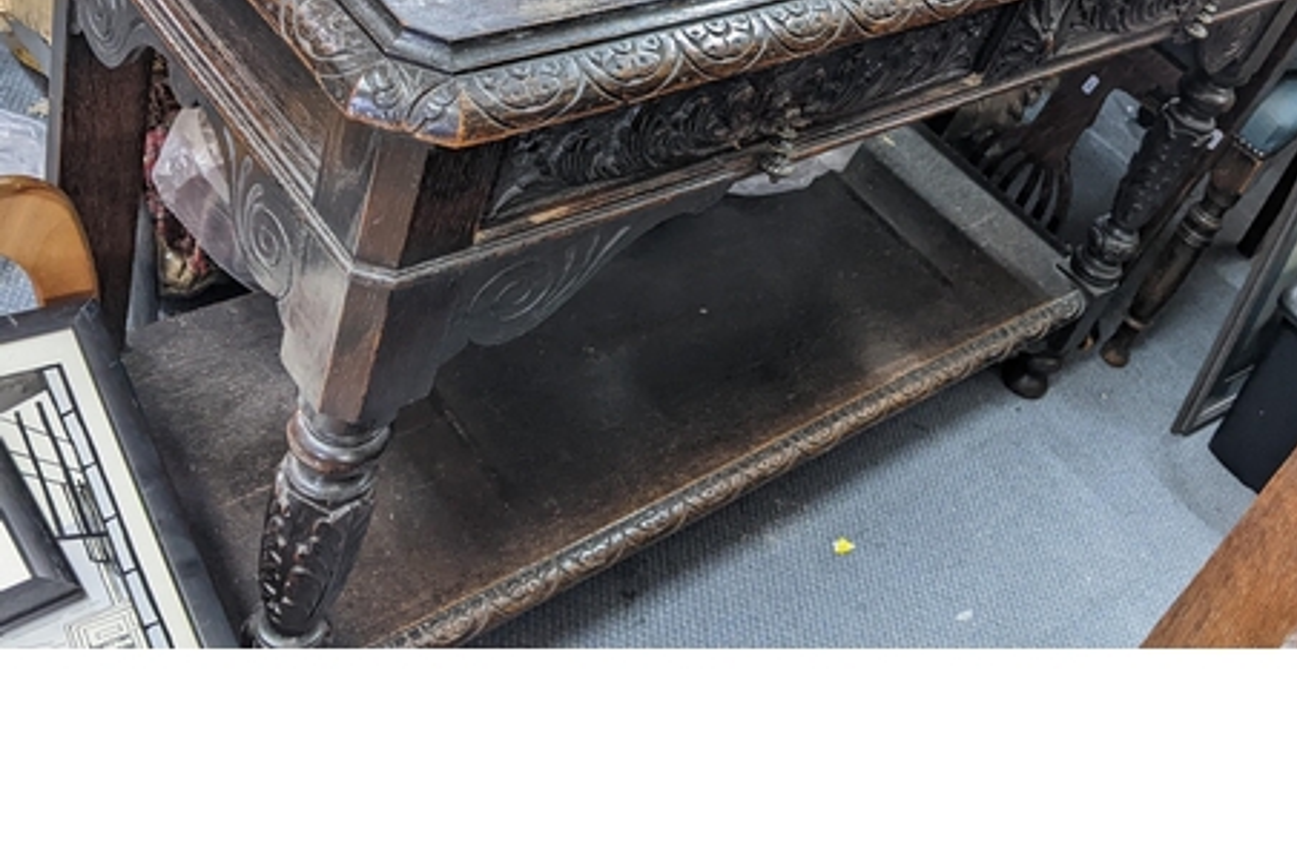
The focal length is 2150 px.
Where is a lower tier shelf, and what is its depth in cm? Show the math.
Pixel: (618, 388)
Edge pixels: (196, 526), (1048, 251)
Size in the image = √((1048 − 196)² + (526 − 251)²) = 895 px
Real size ≈ 101.7 cm
Depth = focal length × real size ÷ size in the image = 2150 × 101.7 ÷ 895 = 244.3 cm
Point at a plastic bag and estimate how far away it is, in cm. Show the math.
Pixel: (199, 190)
Edge pixels: (176, 119), (251, 288)
Size in the image = √((251 − 176)² + (288 − 119)²) = 185 px
Real size ≈ 18.3 cm
Depth = focal length × real size ÷ size in the image = 2150 × 18.3 ÷ 185 = 212.7 cm
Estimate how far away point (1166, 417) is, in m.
2.959
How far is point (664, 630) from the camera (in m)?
2.427
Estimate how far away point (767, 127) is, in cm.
187.9
